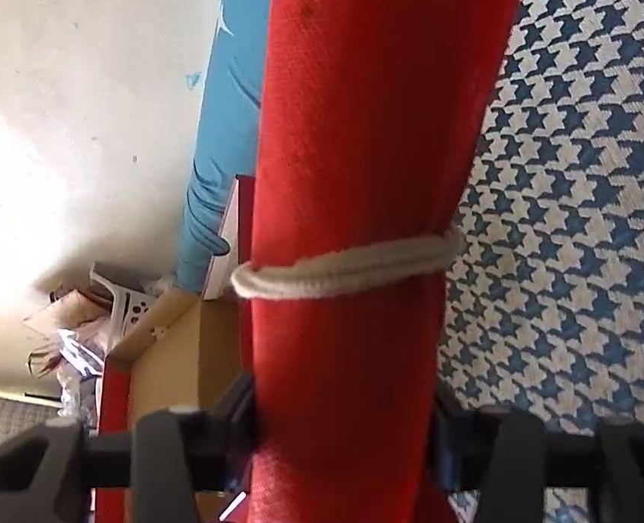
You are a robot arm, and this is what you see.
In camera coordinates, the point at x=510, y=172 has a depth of twenty-six centimetres.
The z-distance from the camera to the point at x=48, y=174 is seventy-four centimetres.
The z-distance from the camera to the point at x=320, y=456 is ten centimetres.
